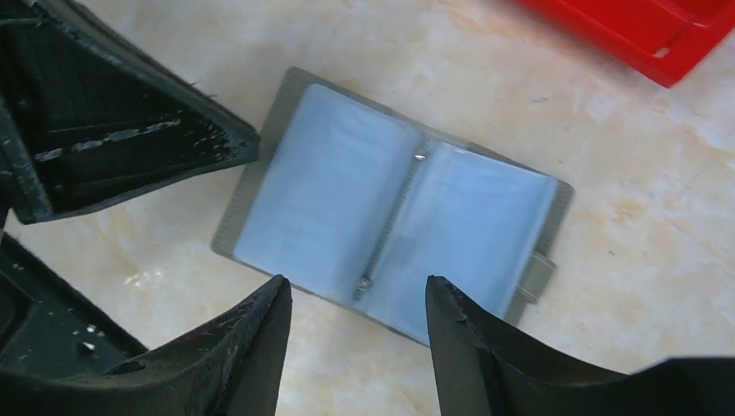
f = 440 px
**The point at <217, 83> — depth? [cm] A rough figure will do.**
24 cm.

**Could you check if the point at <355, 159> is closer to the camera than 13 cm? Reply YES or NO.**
NO.

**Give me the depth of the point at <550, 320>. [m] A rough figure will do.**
0.22 m.

